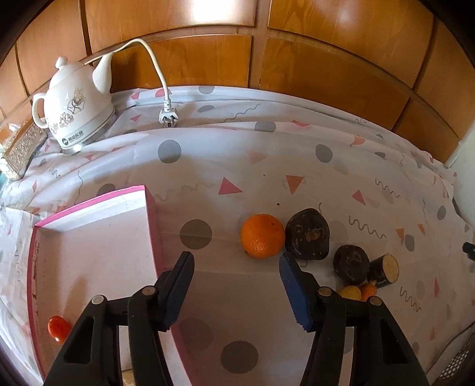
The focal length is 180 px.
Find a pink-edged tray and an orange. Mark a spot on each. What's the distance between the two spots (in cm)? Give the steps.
Pink-edged tray: at (101, 246), depth: about 15.0 cm
Orange: at (263, 235), depth: about 14.4 cm
Offset across the image: about 16.4 cm
Depth offset = 15.0 - 14.4 = 0.6 cm
Distance = sqrt(offset across the image^2 + depth offset^2) = sqrt(16.4^2 + 0.6^2) = 16.4 cm
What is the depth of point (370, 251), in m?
0.17
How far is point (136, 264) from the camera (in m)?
0.14
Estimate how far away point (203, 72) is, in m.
0.29
